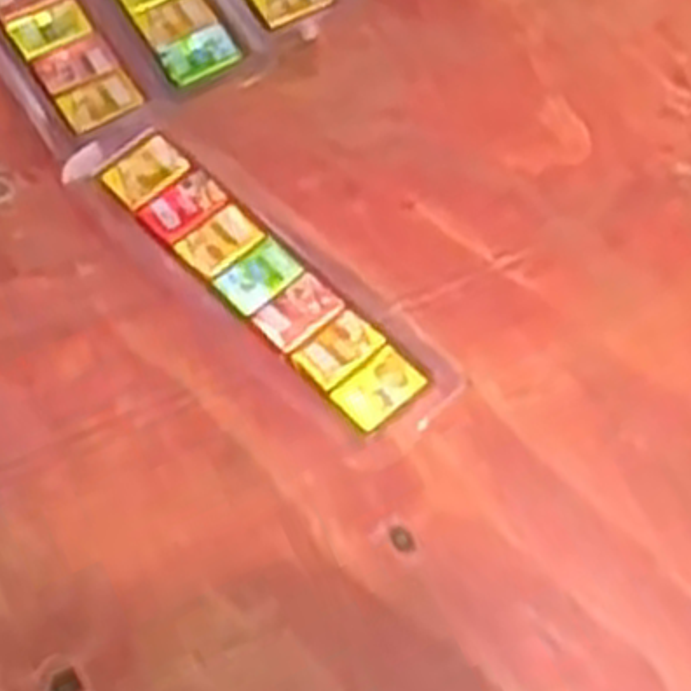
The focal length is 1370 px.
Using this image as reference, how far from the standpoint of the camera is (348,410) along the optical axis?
40.7cm

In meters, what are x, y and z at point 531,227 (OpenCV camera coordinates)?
(0.059, -0.038, 0.445)

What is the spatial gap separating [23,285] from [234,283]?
6.6 cm

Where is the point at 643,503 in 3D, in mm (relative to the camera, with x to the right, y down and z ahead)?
(87, 46, 410)

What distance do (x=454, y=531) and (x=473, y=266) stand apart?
0.290 ft

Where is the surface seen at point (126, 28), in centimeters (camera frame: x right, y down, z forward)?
(-7.3, -10.6, 45.4)

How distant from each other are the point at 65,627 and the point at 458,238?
0.173 metres

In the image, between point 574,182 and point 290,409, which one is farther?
point 574,182

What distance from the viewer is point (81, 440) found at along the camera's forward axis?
1.297 ft

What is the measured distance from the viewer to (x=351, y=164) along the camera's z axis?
0.449m

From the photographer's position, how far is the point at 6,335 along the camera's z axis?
408 mm

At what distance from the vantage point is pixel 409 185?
0.448 meters

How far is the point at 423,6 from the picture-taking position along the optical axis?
479mm

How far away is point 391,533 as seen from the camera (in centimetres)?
39.6

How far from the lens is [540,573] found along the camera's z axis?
39.7 cm

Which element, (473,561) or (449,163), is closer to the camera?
(473,561)

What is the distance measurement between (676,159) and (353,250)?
0.115 meters

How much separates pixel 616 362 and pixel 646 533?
55 millimetres

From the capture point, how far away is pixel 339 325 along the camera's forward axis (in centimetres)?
41.3

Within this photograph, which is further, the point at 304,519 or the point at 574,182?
the point at 574,182

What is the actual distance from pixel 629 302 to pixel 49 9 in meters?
0.214
